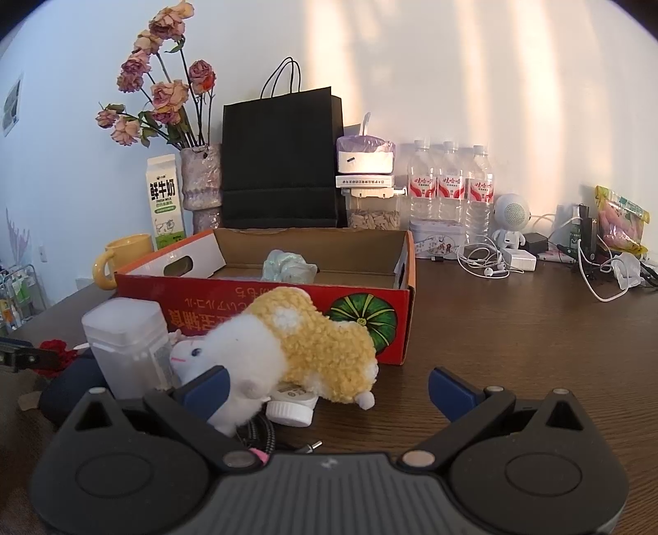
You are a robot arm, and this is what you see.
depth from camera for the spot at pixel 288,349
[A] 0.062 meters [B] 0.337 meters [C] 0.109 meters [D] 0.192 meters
D

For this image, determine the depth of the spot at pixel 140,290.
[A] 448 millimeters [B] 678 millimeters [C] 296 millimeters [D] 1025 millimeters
C

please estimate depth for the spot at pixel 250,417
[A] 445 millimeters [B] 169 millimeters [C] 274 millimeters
B

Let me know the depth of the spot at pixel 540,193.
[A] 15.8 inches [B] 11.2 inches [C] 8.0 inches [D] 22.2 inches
D

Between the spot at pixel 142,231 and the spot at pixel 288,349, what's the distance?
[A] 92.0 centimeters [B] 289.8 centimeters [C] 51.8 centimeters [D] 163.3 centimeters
A

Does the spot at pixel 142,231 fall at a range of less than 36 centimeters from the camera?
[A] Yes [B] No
B

